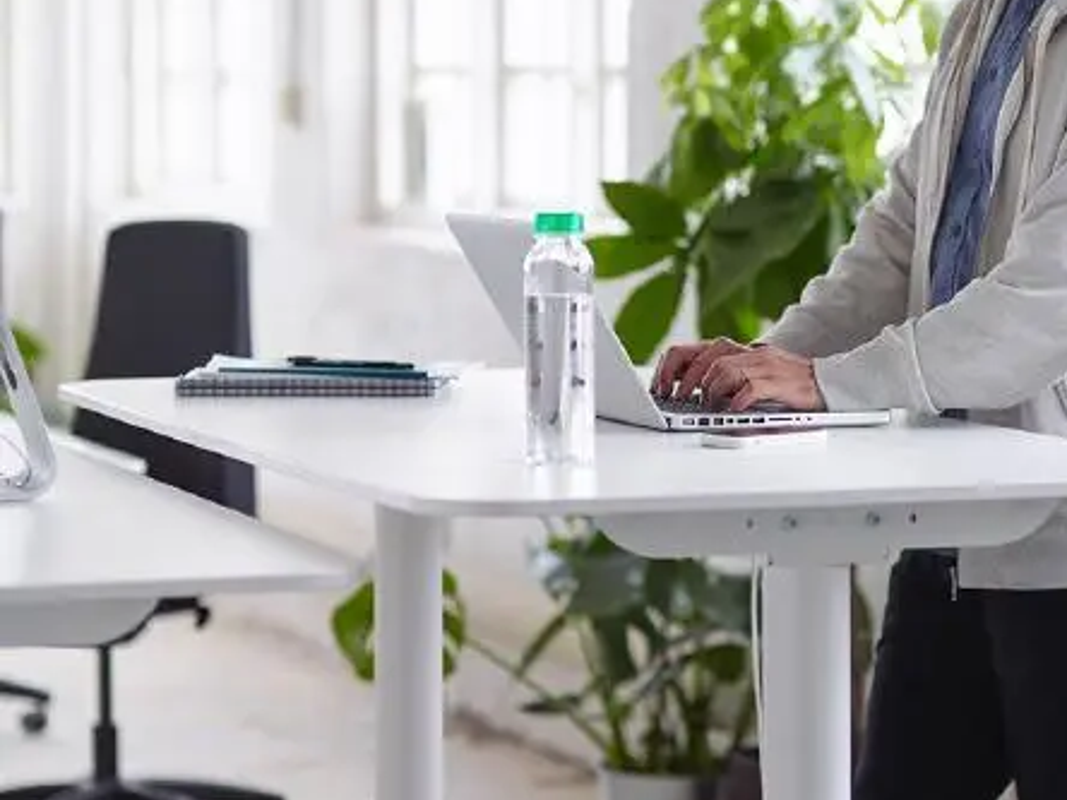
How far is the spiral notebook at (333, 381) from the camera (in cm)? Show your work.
Edge pixels: (180, 375), (455, 379)
Physical size ≈ 28.3 cm
Size in the image = sqrt((455 - 180)^2 + (379 - 375)^2) = 275 px
Focal length ≈ 3430 px
Distance from the camera = focal length * physical size / size in the image = 3430 * 28.3 / 275 = 353.0 cm
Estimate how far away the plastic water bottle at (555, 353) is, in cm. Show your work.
Edge pixels: (560, 211), (558, 464)
Physical size ≈ 22.9 cm
Size in the image = sqrt((560 - 558)^2 + (464 - 211)^2) = 253 px
Distance from the camera = focal length * physical size / size in the image = 3430 * 22.9 / 253 = 310.5 cm
